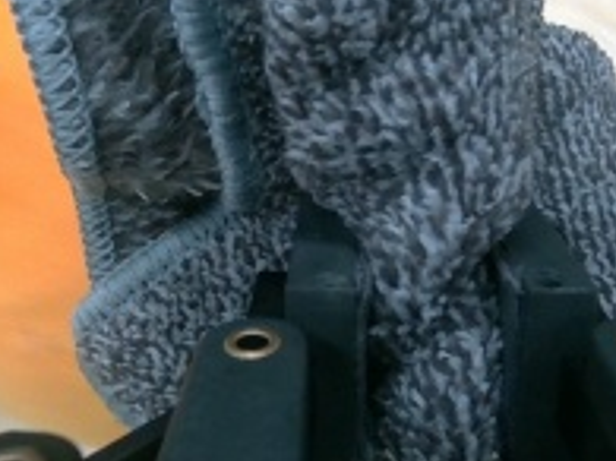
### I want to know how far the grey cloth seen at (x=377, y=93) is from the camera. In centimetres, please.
7.4 centimetres.

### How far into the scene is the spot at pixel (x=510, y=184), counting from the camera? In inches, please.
3.1 inches.

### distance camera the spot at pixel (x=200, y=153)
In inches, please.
3.5 inches.

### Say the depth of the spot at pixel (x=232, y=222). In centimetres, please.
9.1 centimetres.

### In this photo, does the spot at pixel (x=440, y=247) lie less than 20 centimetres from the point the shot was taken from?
Yes.

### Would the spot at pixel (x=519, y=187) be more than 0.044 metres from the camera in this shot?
Yes.

